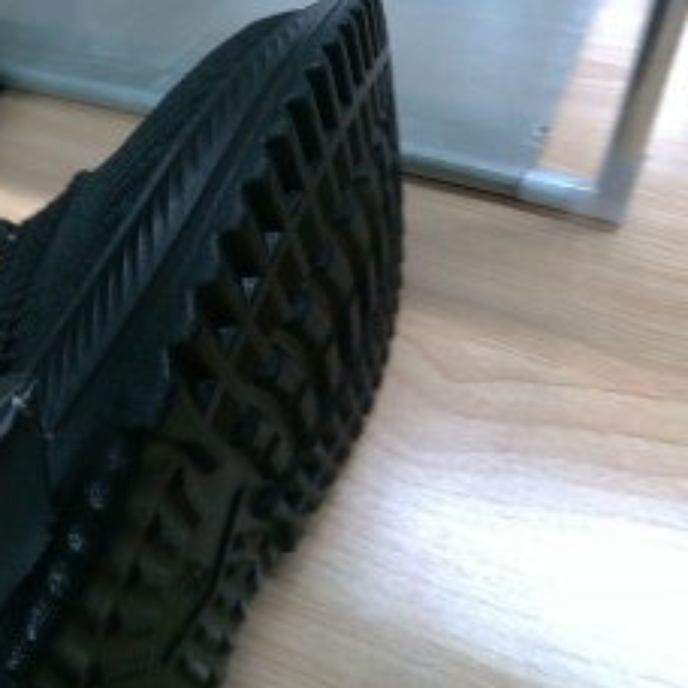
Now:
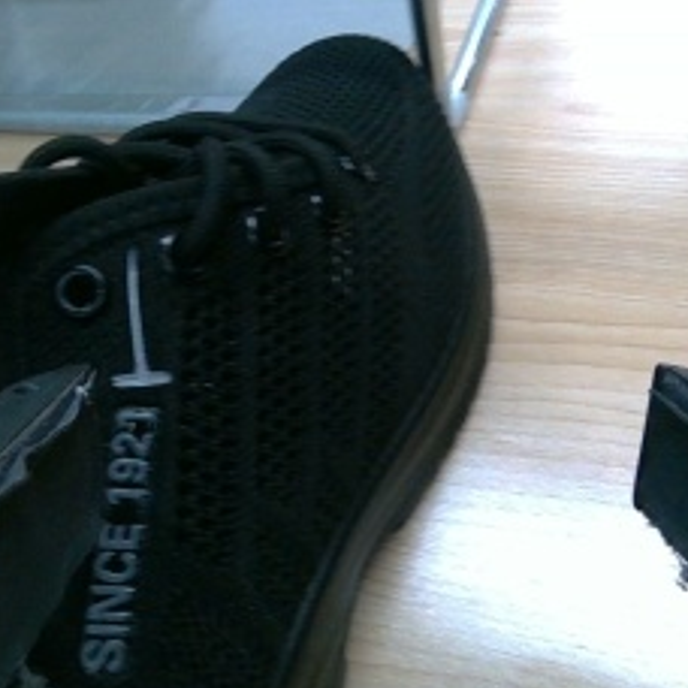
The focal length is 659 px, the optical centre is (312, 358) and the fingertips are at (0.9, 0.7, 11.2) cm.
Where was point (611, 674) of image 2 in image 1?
out of view
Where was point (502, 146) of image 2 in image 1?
[673, 224]
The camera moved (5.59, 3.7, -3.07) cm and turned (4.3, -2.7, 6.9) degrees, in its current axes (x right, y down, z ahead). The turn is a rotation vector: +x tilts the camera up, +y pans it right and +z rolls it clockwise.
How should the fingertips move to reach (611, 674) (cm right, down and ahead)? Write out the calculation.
Match in image 1: out of view, so can't triangulate
Depth ≈ 14.4 cm
Right of the camera = (x - centre x) * depth / focal length = (611 - 312) * 14.4 / 659 = 6.5 cm
Down from the camera = (y - centre y) * depth / focal length = (674 - 358) * 14.4 / 659 = 6.9 cm
Offset = (right, down, depth) - fingertips = (6.5, 6.9, 14.4) - (0.9, 0.7, 11.2) = (5.6, 6.2, 3.2) cm
Would the fingertips close on that exact spot? no
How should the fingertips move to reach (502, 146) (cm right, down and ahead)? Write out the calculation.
Match in image 1: (673, 224)
Lens distortion: small
Corrected for the turn = (673, 224) rotated by (-4.3, 2.7, -6.9) degrees = (692, 227)
Parallax in x = 692 - 502 = 190 px
Pixels from centre = 692 - 312 = 380 px
Depth = (focal length * move right - pixels from centre * move ahead) / parallax = (659 * 5.59 - 380 * (-3.07)) / 190 = (3683.81 - (-1166.6)) / 190 = 4850.41 / 190 = 25.5 cm
Right of the camera = (x - centre x) * depth / focal length = (502 - 312) * 25.5 / 659 = 7.4 cm
Down from the camera = (y - centre y) * depth / focal length = (146 - 358) * 25.5 / 659 = -8.2 cm
Offset = (right, down, depth) - fingertips = (7.4, -8.2, 25.5) - (0.9, 0.7, 11.2) = (6.5, -8.9, 14.3) cm
Would the fingertips close on that exact spot? no
